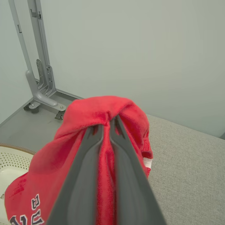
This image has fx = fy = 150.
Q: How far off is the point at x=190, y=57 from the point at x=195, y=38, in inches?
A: roughly 2.7 inches
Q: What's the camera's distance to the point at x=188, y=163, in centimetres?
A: roughly 36.0 centimetres
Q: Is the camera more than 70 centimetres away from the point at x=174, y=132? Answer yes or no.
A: no
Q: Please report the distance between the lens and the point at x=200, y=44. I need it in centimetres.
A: roughly 53.2 centimetres
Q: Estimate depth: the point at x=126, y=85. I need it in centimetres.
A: roughly 74.2 centimetres
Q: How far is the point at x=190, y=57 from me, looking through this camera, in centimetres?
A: roughly 57.0 centimetres
